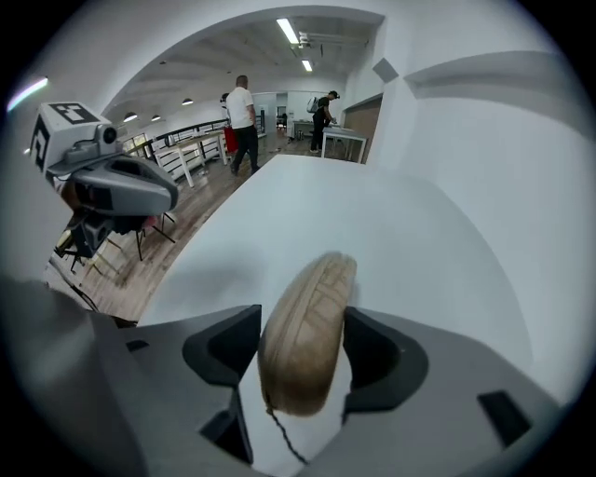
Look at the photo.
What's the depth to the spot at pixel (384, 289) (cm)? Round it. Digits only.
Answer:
22
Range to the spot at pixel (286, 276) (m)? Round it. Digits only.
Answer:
0.23
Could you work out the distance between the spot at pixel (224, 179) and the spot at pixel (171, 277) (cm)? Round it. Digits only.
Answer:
257
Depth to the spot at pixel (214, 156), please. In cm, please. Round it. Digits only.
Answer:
311
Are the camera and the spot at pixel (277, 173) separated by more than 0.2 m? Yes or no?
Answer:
yes
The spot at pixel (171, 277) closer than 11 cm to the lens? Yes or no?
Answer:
no
